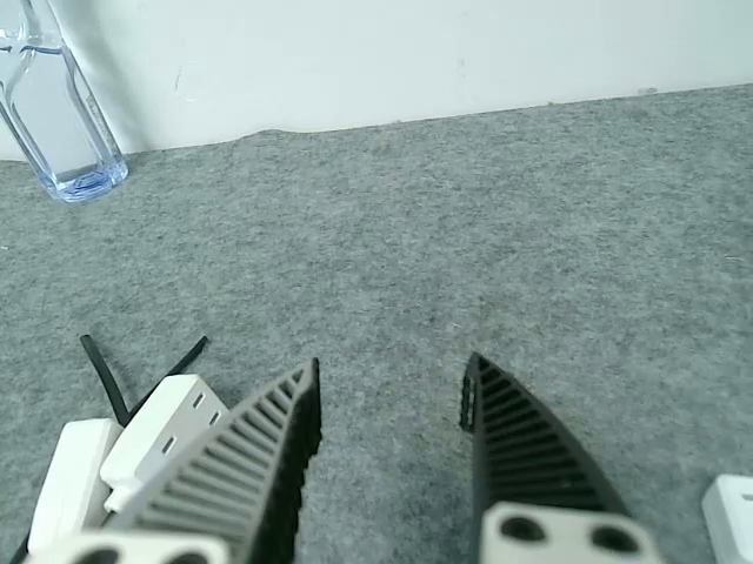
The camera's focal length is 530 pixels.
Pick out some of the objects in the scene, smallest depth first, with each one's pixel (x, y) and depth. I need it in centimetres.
1. white power adapter: [727, 504]; 16.9 cm
2. white power adapter: [72, 496]; 18.7 cm
3. white power adapter: [180, 408]; 20.6 cm
4. clear glass bottle: [47, 103]; 35.5 cm

